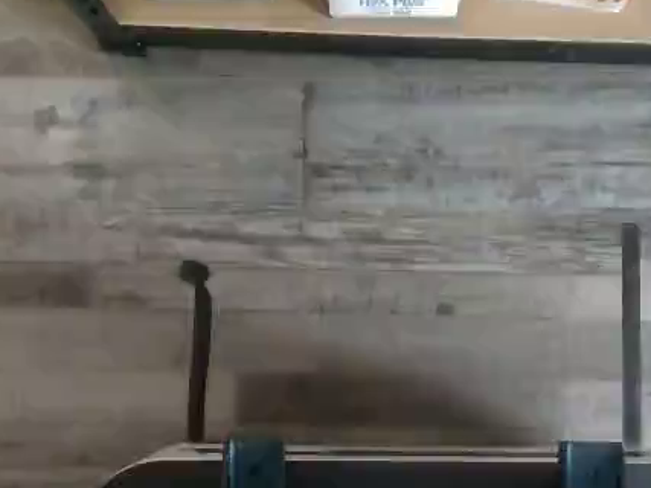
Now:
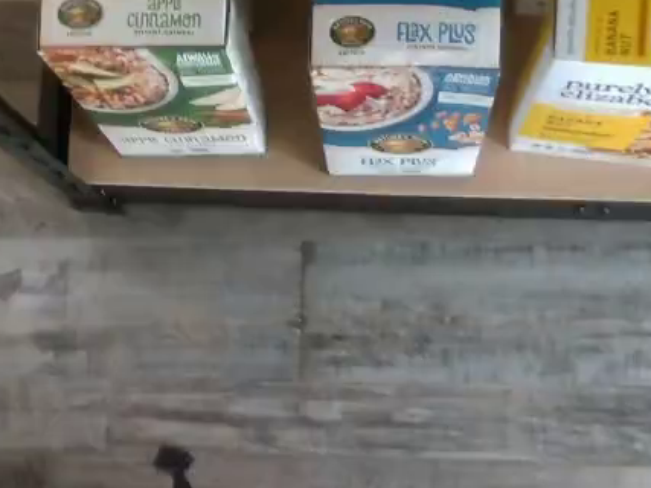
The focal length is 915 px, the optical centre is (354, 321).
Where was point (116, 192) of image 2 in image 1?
[141, 35]
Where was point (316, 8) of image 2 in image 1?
out of view
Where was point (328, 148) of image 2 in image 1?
out of view
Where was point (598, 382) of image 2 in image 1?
[559, 204]
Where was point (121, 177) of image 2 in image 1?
[147, 18]
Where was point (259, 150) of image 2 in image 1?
out of view
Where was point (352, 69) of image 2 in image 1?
out of view
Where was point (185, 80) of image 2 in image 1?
out of view
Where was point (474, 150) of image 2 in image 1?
out of view
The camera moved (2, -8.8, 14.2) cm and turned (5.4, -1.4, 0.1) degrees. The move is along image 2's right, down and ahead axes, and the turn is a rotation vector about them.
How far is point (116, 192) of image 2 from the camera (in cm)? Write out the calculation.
In image 1: (141, 35)
Lens distortion: small
With the camera's turn undone = (141, 35) rotated by (-5.4, 1.4, -0.1) degrees = (169, 129)
Disparity in y = 129 − 192 = -63 px
Pixels from centre = 129 − 321 = -192 px
Depth = (focal length × move down − pixels from centre × move ahead) / disparity = (915 × (-8.8) − (-192) × 14.2) / (-63) = (-8052 − (-2726.4)) / (-63) = -5325.6 / (-63) = 84.5 cm
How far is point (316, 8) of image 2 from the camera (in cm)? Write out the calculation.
In image 1: out of view, so can't triangulate
Depth by eye ≈ 60.5 cm
